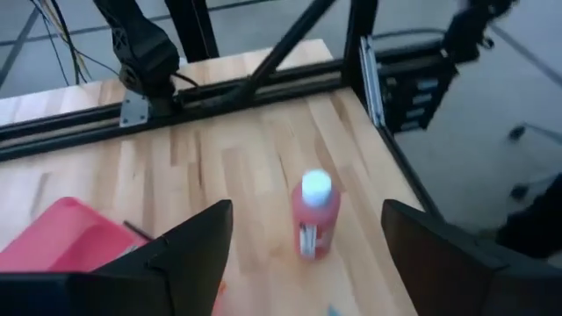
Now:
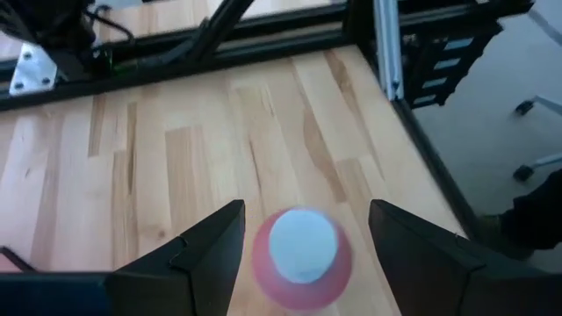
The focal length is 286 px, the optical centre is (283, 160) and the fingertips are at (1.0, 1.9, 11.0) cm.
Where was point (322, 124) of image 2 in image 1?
[328, 143]
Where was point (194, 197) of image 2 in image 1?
[243, 192]
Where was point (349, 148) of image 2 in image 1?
[347, 158]
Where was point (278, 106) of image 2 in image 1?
[297, 131]
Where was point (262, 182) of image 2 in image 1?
[289, 181]
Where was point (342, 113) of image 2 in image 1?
[342, 136]
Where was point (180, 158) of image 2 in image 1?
[232, 167]
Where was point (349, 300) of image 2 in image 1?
[347, 255]
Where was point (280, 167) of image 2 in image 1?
[300, 172]
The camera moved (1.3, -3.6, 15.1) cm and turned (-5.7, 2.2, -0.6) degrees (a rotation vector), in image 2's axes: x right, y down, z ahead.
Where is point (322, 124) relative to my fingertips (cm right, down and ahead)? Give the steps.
Same point in image 1: (328, 143)
Lens distortion: small
With the camera's turn undone = (328, 143) rotated by (5.7, -2.2, 0.6) degrees = (318, 115)
Parallax in y = 115 - 124 = -9 px, too small to triangulate
Depth ~ 33.7 cm
Right of the camera = (x - centre x) * depth / focal length = (322 - 283) * 33.7 / 286 = 4.6 cm
Down from the camera = (y - centre y) * depth / focal length = (124 - 160) * 33.7 / 286 = -4.2 cm
From the fingertips = (right, down, depth) - fingertips = (4.6, -4.2, 33.7) - (1.0, 1.9, 11.0) = (3.6, -6.1, 22.7) cm
Is that point where the fingertips would close? no
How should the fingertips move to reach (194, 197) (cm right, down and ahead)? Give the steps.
Same point in image 1: (243, 192)
Lens distortion: small
With the camera's turn undone = (243, 192) rotated by (5.7, -2.2, 0.6) degrees = (232, 163)
Parallax in x = 232 - 194 = 38 px
Pixels from centre = 232 - 283 = -51 px
Depth = (focal length * move right - pixels from centre * move ahead) / parallax = (286 * 1.3 - (-51) * 15.1) / 38 = (371.8 - (-770.1)) / 38 = 1141.9 / 38 = 30.1 cm
Right of the camera = (x - centre x) * depth / focal length = (194 - 283) * 30.1 / 286 = -9.4 cm
Down from the camera = (y - centre y) * depth / focal length = (197 - 160) * 30.1 / 286 = 3.9 cm
From the fingertips = (right, down, depth) - fingertips = (-9.4, 3.9, 30.1) - (1.0, 1.9, 11.0) = (-10.4, 2.0, 19.1) cm
Is that point where the fingertips would close? no
